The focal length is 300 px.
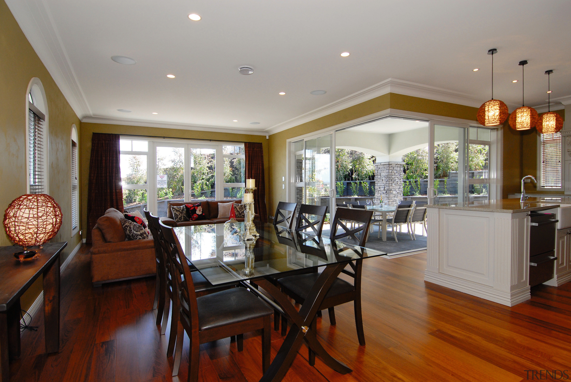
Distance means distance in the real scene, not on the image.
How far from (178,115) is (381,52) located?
4280mm

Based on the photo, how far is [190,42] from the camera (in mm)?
2963

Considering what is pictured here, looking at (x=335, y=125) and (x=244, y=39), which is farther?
(x=335, y=125)

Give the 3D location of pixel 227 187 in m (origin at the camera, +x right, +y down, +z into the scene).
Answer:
(-1.48, -0.10, 7.68)

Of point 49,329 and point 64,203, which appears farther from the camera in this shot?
point 64,203

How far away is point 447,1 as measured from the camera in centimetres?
235

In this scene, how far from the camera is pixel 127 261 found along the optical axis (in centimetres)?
350

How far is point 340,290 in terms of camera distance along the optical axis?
2027mm

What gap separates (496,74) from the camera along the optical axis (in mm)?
3932

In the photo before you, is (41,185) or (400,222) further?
(400,222)

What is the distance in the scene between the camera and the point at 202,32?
9.10 feet

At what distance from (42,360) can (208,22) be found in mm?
2791

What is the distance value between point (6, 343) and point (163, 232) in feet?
2.44

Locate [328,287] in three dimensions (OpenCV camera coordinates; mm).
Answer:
(245, 553, 1737)

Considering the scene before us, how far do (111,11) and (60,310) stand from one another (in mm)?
2683

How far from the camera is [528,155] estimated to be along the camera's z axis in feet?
19.1

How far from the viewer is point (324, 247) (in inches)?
88.9

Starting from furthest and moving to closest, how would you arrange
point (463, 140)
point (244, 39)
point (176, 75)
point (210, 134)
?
point (210, 134)
point (463, 140)
point (176, 75)
point (244, 39)

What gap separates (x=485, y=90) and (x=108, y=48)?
16.6 feet

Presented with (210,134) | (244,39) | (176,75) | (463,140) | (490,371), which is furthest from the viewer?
(210,134)

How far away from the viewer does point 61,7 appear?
94.2 inches

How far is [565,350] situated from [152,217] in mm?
2943

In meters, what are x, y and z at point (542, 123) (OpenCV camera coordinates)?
(3.46, -0.91, 4.08)
